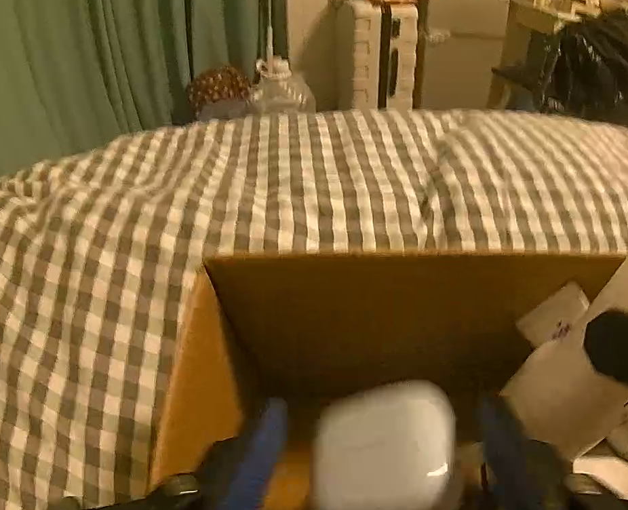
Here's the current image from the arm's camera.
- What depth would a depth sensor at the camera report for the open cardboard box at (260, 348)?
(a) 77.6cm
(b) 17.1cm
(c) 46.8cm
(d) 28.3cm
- (b) 17.1cm
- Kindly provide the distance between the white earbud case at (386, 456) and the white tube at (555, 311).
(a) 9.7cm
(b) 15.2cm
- (a) 9.7cm
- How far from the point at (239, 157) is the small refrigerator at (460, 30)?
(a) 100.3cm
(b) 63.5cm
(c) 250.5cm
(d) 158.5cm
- (d) 158.5cm
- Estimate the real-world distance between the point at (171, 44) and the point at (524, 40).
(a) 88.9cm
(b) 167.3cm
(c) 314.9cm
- (b) 167.3cm
